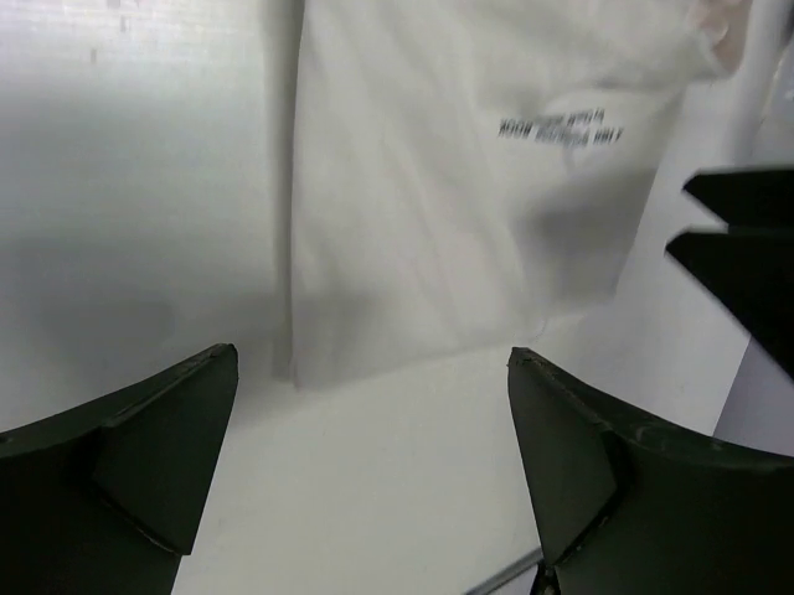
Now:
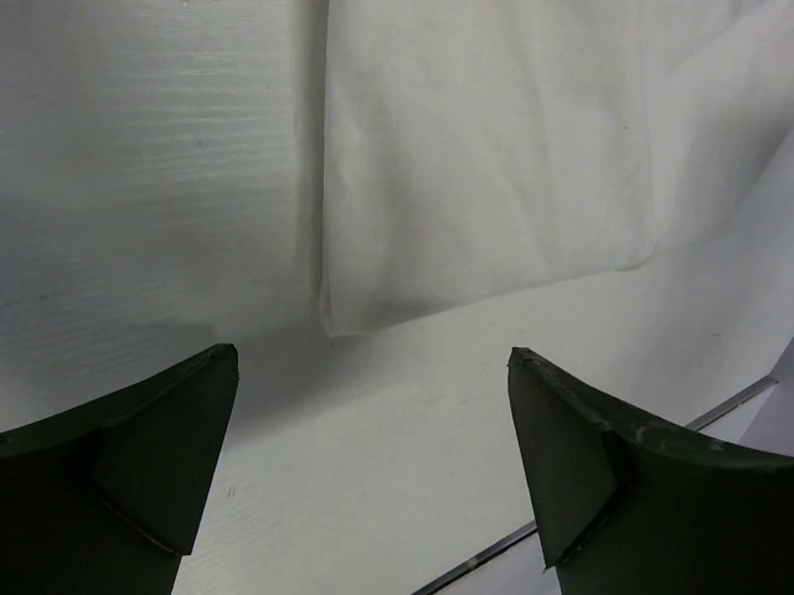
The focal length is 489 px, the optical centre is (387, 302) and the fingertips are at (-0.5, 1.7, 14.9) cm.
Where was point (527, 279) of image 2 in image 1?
[443, 347]
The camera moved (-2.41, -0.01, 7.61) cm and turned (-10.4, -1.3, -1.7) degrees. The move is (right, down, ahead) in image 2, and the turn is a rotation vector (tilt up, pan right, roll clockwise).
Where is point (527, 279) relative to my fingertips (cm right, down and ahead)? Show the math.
In image 1: (443, 347)
Lens distortion: small
Corrected for the turn = (443, 347) rotated by (10.4, 1.3, 1.7) degrees = (454, 260)
Disparity in x = 454 - 527 = -73 px
Pixels from centre = 454 - 387 = 67 px
Depth = (focal length × move right - pixels from centre × move ahead) / disparity = (489 × (-2.41) - 67 × 7.61) / (-73) = (-1178.49 - 509.87) / (-73) = -1688.36 / (-73) = 23.1 cm
Right of the camera = (x - centre x) × depth / focal length = (527 - 387) × 23.1 / 489 = 6.6 cm
Down from the camera = (y - centre y) × depth / focal length = (279 - 302) × 23.1 / 489 = -1.1 cm
From the fingertips = (right, down, depth) - fingertips = (6.6, -1.1, 23.1) - (-0.5, 1.7, 14.9) = (7.1, -2.8, 8.2) cm
Between the fingers? no
